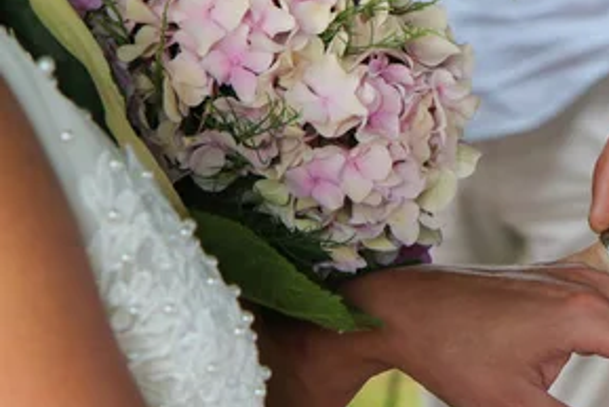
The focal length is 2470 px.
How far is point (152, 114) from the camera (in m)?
0.915
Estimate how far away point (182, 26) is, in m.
0.891
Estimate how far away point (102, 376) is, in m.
0.736
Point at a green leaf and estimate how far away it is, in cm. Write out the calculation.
Position in the image: (272, 277)
Edges: (190, 214), (371, 327)
Apparent span = sqrt((371 - 190)^2 + (327 - 214)^2) = 213 px
Physical span: about 8.0 cm
Depth = focal length * physical span / apparent span = 2470 * 8.0 / 213 = 92.8 cm
